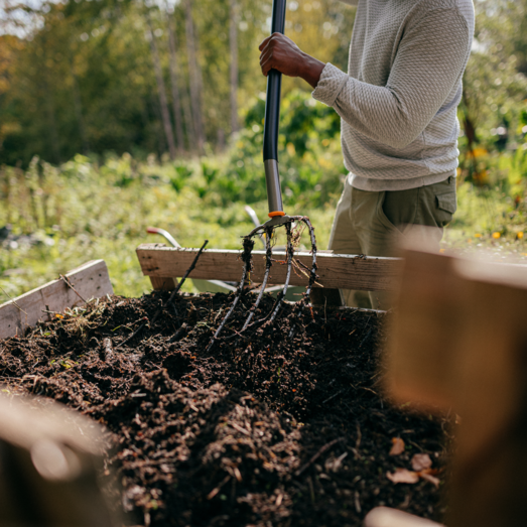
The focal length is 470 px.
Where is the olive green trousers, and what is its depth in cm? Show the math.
Location: (389, 227)
Opposite edges: (341, 289), (454, 179)
Size in the image = sqrt((454 - 341)**2 + (289 - 179)**2) = 158 px
Real size ~ 41.4 cm
Distance = focal length * real size / size in the image = 470 * 41.4 / 158 = 123.2 cm
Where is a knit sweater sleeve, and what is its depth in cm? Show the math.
Location: (405, 81)
Opposite edges: (349, 123), (468, 30)
Size in the image = sqrt((468 - 349)**2 + (123 - 30)**2) = 151 px
Real size ~ 32.2 cm
Distance = focal length * real size / size in the image = 470 * 32.2 / 151 = 100.2 cm
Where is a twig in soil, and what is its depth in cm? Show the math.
Location: (169, 298)
Opposite edges: (116, 349), (208, 240)
Size in the image = sqrt((208 - 116)**2 + (349 - 240)**2) = 143 px
Real size ~ 38.8 cm
Distance = focal length * real size / size in the image = 470 * 38.8 / 143 = 127.5 cm
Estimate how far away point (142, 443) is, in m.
0.856
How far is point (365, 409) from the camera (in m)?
0.929
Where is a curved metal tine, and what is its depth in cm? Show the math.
Location: (312, 270)
Opposite edges: (291, 338), (308, 218)
Size in the image = sqrt((308 - 291)**2 + (338 - 218)**2) = 121 px
Real size ~ 29.0 cm
Distance = focal length * real size / size in the image = 470 * 29.0 / 121 = 112.6 cm
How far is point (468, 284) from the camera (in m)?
0.579
